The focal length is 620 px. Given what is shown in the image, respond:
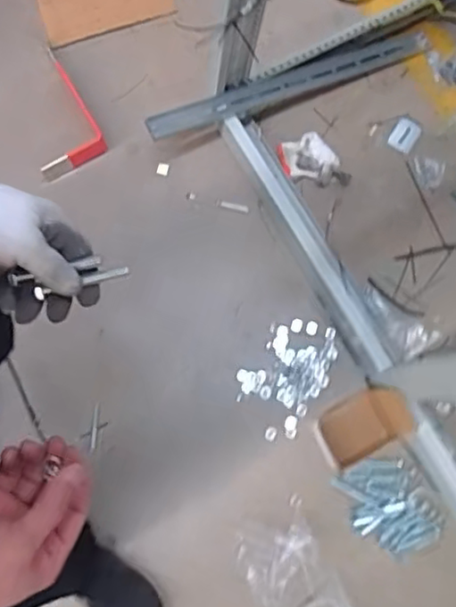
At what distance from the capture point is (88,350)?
1293mm

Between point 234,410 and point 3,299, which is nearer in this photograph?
point 3,299

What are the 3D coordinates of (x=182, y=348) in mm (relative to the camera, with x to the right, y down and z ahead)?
(-98, 82, 1321)

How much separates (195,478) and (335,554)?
0.944 feet

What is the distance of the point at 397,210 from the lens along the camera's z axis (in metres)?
1.394

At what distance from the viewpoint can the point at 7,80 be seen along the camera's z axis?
1.408 meters

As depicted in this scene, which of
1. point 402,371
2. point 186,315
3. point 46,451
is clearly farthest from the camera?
point 186,315

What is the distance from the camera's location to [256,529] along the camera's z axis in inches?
49.03

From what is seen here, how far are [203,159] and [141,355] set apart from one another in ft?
1.445

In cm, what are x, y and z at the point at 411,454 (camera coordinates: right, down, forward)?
(34.0, 26.9, 130.9)

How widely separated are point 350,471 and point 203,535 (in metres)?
0.295

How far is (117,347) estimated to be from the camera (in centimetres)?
130.5

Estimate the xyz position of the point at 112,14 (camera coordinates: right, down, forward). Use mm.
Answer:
(-274, -686, 1367)

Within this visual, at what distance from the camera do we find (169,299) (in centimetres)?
133.6

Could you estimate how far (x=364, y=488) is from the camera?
4.210ft

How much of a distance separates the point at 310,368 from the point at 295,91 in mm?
582

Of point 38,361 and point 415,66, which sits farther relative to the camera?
point 415,66

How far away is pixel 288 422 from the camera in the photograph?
130.5 cm

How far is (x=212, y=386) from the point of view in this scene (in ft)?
4.312

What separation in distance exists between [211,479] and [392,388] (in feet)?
1.244

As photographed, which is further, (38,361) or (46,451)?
(38,361)

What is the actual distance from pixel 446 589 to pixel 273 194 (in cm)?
78.4

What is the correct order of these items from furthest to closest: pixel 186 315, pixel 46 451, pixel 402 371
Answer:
pixel 186 315, pixel 402 371, pixel 46 451
